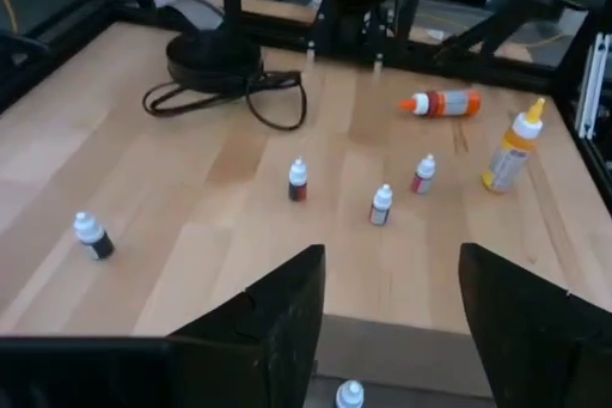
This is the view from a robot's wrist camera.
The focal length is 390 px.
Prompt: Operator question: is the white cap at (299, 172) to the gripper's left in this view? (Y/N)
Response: Y

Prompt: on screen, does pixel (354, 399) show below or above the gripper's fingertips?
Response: below

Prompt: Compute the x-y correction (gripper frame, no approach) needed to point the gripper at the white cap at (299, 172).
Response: 0.071 m left; 0.053 m down

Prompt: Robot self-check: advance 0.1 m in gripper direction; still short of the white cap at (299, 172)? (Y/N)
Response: Y

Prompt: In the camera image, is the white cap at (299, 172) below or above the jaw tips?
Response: above

